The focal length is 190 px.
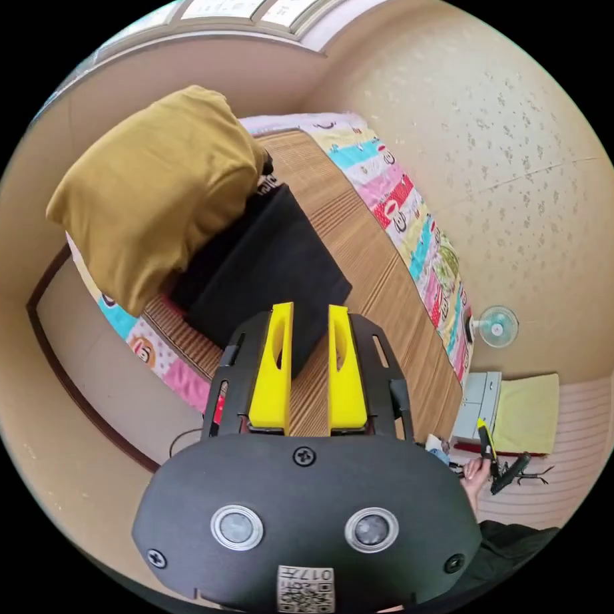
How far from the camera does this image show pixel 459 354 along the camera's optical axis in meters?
1.13

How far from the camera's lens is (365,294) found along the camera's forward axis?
62.9cm

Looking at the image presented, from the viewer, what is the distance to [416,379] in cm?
75.1

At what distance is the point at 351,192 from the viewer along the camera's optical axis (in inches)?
26.95

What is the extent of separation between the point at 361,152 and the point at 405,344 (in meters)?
1.02

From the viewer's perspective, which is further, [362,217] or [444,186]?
[444,186]

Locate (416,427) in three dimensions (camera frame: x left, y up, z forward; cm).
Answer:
(-53.8, -59.4, 71.9)

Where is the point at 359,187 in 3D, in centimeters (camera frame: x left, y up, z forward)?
(-22.7, 53.0, 71.9)

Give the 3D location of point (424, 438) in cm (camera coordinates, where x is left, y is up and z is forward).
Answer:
(-65.2, -73.5, 76.7)

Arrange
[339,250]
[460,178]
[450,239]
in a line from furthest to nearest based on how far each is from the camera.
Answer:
[450,239], [460,178], [339,250]

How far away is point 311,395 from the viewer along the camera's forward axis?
46.5 centimetres

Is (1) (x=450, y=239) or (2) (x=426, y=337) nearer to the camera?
(2) (x=426, y=337)

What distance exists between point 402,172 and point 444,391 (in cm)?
149.8

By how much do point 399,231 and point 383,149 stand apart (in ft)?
2.37

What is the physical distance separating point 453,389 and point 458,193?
1.41 metres

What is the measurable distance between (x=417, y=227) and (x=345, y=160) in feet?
1.93

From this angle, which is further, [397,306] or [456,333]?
[456,333]

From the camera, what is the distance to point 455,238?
115.3cm

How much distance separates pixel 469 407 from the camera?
5.169ft

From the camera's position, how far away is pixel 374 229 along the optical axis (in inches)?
28.32

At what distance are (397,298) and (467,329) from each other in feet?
3.93

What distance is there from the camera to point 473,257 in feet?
3.73

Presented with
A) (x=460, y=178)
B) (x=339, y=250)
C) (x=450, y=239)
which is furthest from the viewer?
(x=450, y=239)
